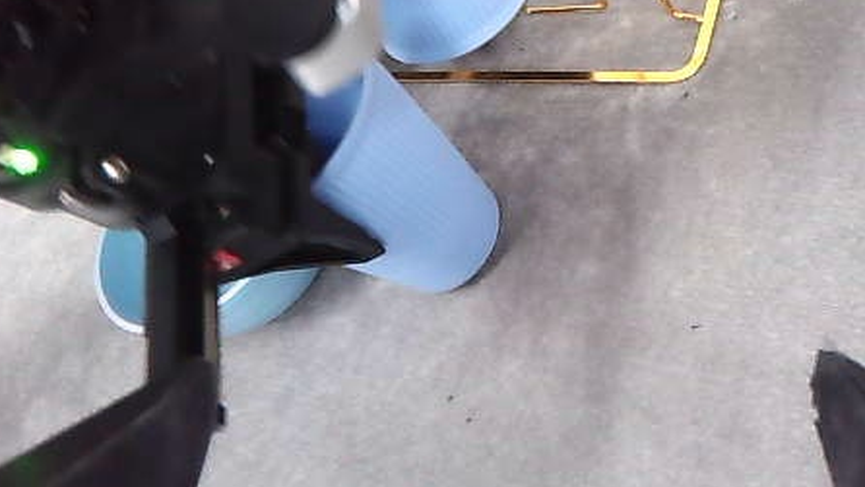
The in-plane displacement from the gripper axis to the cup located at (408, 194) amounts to 37 millimeters left and 47 millimeters down.
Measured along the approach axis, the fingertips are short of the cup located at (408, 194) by 181 millimeters.
